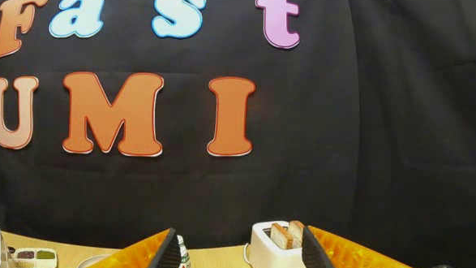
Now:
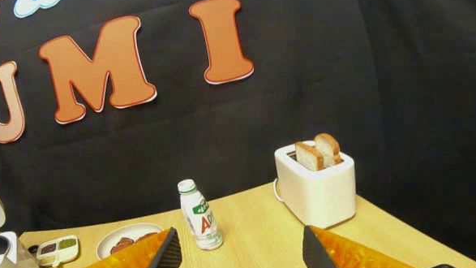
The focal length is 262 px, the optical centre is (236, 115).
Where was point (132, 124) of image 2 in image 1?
[131, 171]
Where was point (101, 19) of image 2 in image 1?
[129, 68]
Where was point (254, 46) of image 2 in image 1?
[256, 129]
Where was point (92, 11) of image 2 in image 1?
[122, 57]
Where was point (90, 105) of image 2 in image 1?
[98, 144]
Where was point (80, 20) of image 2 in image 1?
[109, 62]
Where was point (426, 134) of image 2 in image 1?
[388, 225]
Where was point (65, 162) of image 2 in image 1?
[60, 185]
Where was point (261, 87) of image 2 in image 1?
[253, 166]
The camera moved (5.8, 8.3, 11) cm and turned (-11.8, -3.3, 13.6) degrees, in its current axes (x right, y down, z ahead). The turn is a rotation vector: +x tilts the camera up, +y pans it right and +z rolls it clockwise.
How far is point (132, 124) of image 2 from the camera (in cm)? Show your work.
Match in image 1: (131, 171)
Lens distortion: too large to triangulate
Estimated depth ≈ 78.3 cm
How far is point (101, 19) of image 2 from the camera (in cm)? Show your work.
Match in image 1: (129, 68)
Lens distortion: too large to triangulate
Estimated depth ≈ 70.9 cm
